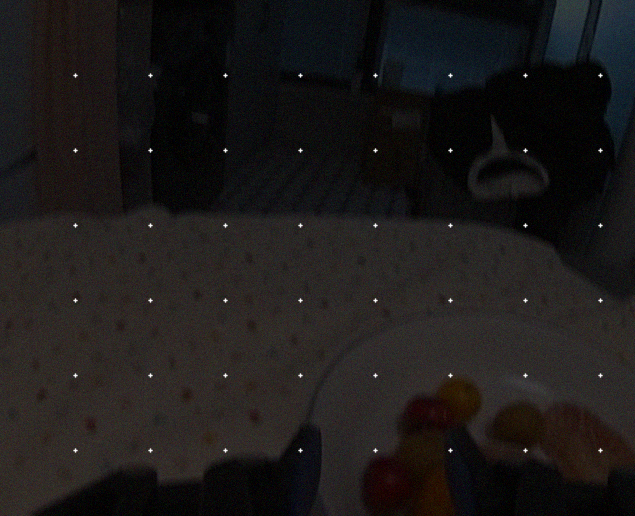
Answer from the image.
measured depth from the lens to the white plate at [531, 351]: 29 centimeters
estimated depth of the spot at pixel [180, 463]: 23 centimeters
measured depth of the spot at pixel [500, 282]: 41 centimeters
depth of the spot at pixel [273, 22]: 232 centimeters
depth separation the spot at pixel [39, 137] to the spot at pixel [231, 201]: 114 centimeters
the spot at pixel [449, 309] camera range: 37 centimeters
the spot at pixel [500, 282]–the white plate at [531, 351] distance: 13 centimeters
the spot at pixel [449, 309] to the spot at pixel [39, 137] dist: 101 centimeters
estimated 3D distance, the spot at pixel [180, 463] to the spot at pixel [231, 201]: 197 centimeters
